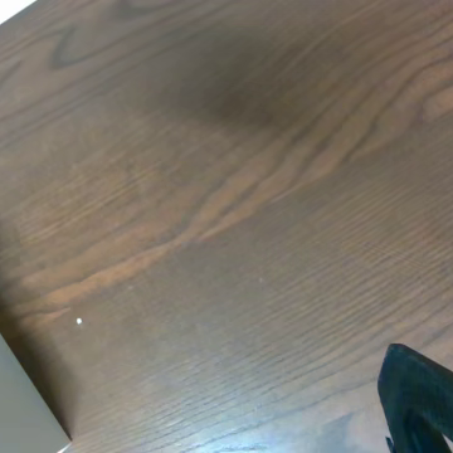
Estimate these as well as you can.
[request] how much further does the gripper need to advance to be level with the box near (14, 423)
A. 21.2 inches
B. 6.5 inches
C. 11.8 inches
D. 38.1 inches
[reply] B.
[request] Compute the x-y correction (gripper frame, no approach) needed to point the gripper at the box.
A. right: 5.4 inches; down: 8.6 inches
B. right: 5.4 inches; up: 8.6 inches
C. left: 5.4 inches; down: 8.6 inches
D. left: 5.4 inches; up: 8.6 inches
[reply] C.
